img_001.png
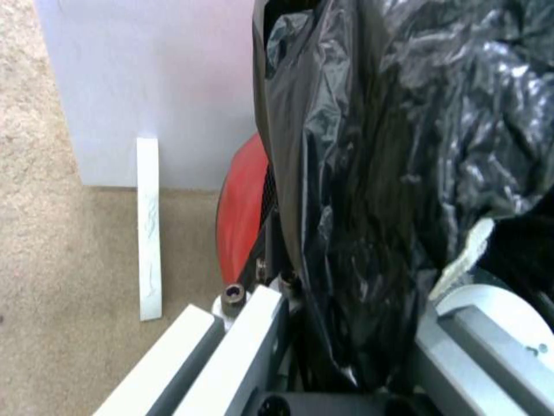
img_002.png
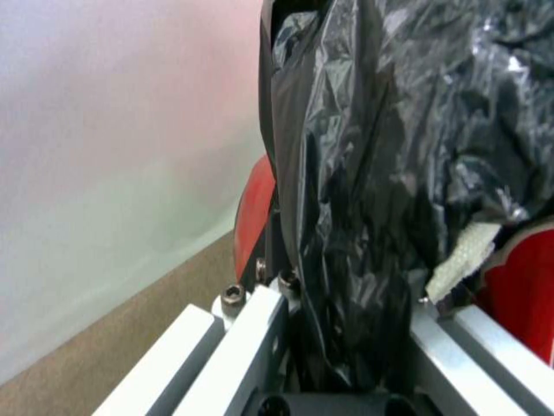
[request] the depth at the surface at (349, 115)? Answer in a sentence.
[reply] I'd say 7.4 cm.
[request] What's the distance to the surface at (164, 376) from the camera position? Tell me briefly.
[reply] Somewhere near 6.5 cm.
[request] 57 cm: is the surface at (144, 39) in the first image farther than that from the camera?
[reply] no
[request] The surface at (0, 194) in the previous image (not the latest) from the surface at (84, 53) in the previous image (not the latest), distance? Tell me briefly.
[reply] Roughly 21.3 cm in a straight line.
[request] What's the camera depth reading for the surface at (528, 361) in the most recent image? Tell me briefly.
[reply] About 6.7 cm from the camera.
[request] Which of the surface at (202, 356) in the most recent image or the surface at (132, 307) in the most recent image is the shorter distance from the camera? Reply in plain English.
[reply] The surface at (202, 356) in the most recent image, by the look of it.
